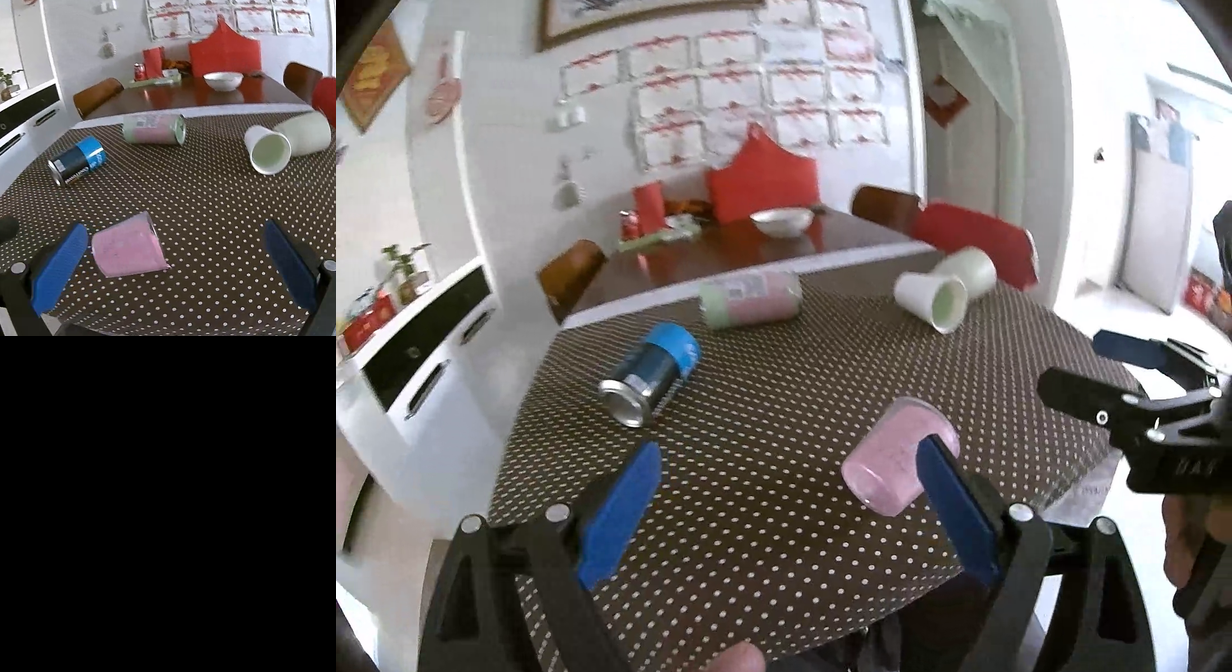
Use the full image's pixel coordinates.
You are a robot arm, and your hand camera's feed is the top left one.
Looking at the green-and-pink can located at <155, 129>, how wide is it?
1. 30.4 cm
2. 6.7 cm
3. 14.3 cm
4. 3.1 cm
2
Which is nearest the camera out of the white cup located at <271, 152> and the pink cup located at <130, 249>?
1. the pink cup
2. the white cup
1
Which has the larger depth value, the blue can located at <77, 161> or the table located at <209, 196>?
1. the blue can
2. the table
1
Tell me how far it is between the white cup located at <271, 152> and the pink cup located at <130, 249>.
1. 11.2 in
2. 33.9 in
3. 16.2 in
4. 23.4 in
1
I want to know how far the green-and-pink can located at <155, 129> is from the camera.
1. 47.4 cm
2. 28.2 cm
1
